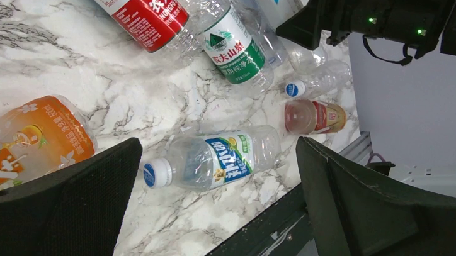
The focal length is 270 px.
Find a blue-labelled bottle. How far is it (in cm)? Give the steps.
Position in the image: (230, 156)
Opposite edges: (209, 134), (214, 189)
Apparent size = √((214 − 209)² + (189 − 134)²) = 55 px
True size ≈ 6.2 cm
Depth = focal length × true size ÷ apparent size = 270 × 6.2 ÷ 55 = 30.4 cm
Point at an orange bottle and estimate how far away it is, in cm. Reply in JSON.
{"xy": [21, 142], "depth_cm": 18.5}
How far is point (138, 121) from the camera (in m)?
0.313
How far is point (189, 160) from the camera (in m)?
0.300
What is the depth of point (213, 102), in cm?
39.8
